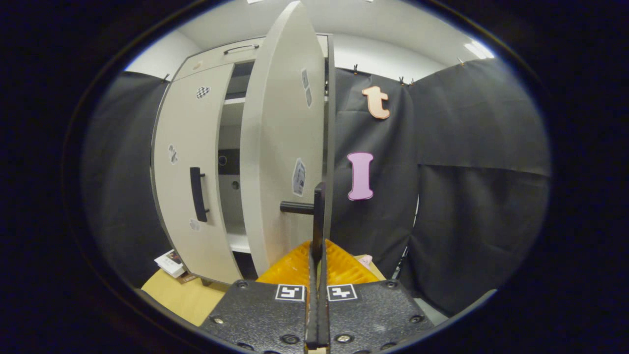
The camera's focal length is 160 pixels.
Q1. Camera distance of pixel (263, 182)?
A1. 10.5 centimetres

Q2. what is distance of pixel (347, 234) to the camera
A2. 96.8 centimetres

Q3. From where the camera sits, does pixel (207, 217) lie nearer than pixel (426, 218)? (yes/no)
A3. Yes

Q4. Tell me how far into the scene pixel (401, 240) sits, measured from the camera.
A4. 103.0 centimetres

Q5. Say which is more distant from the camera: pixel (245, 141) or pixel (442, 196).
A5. Pixel (442, 196)

